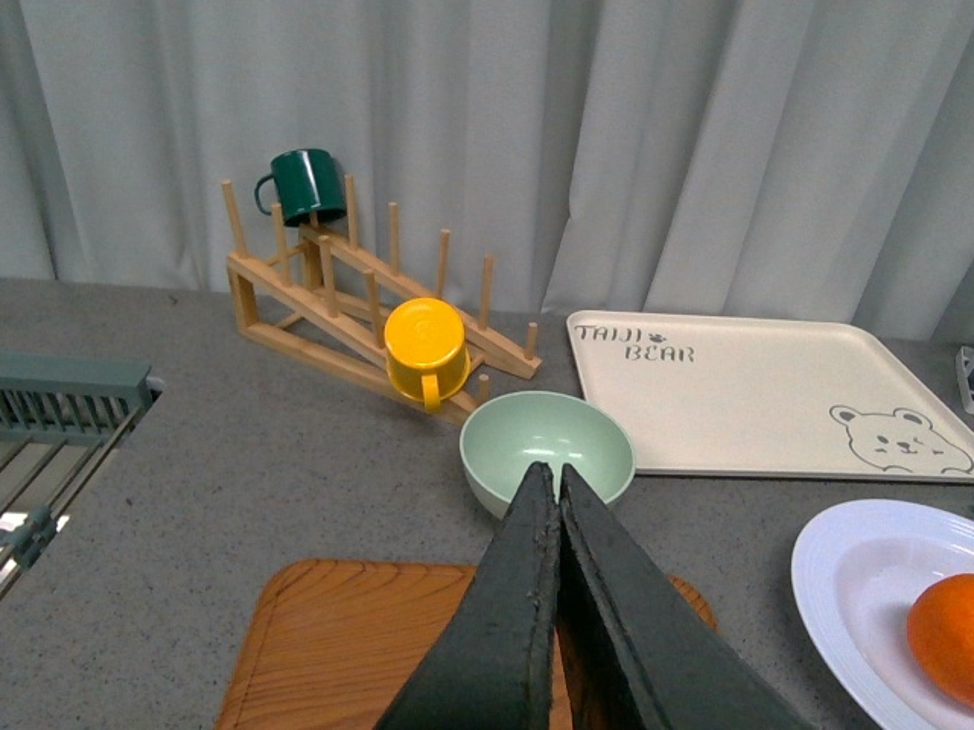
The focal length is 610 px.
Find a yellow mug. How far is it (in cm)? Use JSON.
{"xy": [425, 349], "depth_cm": 49.4}
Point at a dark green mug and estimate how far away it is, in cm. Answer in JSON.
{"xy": [305, 183], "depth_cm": 64.9}
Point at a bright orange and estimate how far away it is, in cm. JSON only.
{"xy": [945, 637], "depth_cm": 36.0}
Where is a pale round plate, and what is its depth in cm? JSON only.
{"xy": [853, 586], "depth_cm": 43.0}
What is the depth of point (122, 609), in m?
0.391
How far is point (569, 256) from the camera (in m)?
0.707
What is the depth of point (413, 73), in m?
0.611
